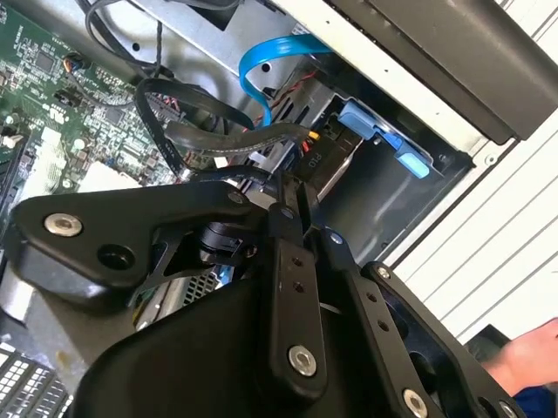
farther from camera: the spot at (384, 364) than the spot at (453, 70)? Write 1 for yes and 0 for no.
0
Taking depth into account, what's the distance between the spot at (20, 243) and the spot at (295, 58)?
164 millimetres
Find the real distance, not the image one, between the spot at (384, 364) and the spot at (453, 70).
113 millimetres
Distance of the spot at (173, 25) from the lens?
185 millimetres
distance camera the spot at (270, 99)
201 millimetres
Say which is more distant from the camera: the spot at (20, 243) or the spot at (339, 84).
the spot at (339, 84)
What is the depth value of the spot at (295, 58)?
189 millimetres
